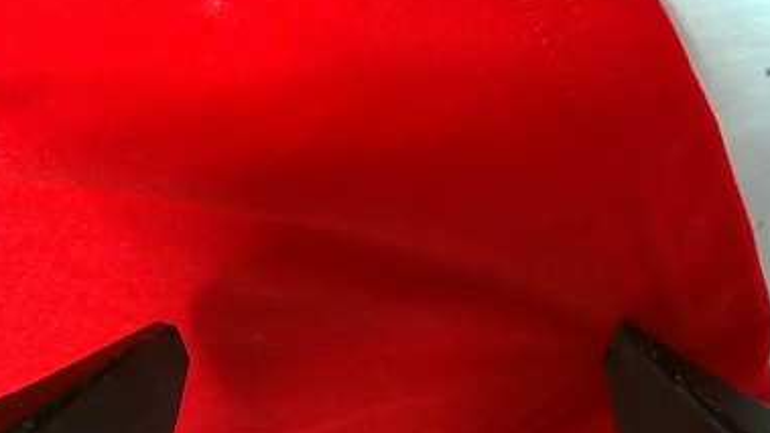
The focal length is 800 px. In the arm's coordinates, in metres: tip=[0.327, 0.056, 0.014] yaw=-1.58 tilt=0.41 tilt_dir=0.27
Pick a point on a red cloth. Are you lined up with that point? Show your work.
Red cloth: pixel (269, 53)
Spot straight below the gripper: (398, 337)
Offset right in the picture ~ -0.020 m
Offset up in the picture ~ 0.053 m
Picture right, in the arm's axes = (cos(yaw), sin(yaw)) = (cos(-1.58), sin(-1.58)) = (-0.009, -1.000)
Picture up, in the arm's axes = (-sin(yaw), cos(yaw)) = (1.000, -0.009)
Move = offset right * picture right + offset up * picture up = -0.020 * (-0.009, -1.000) + 0.053 * (1.000, -0.009) = (0.053, 0.020) m
New position = tip + move = (0.327, 0.056) + (0.053, 0.020) = (0.380, 0.076) m
Distance to move = sqrt(0.053**2 + 0.020**2) = 0.057 m
Lined up (within 0.02 m)? 0.057 >= 0.02, so no
